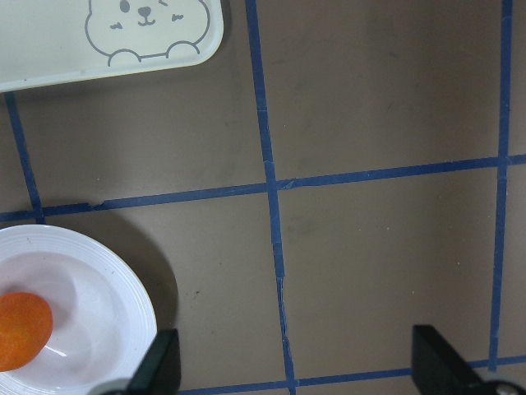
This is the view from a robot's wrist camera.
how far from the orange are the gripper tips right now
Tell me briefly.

33.4 cm away.

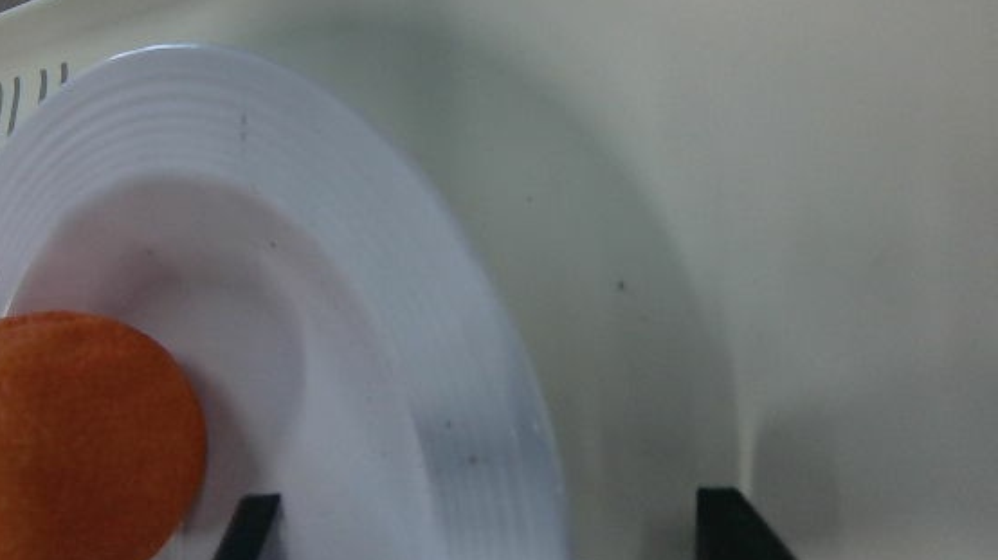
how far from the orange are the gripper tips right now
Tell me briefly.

10.0 cm away.

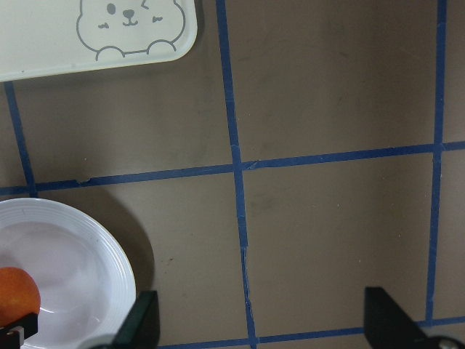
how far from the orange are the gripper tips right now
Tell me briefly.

33.1 cm away.

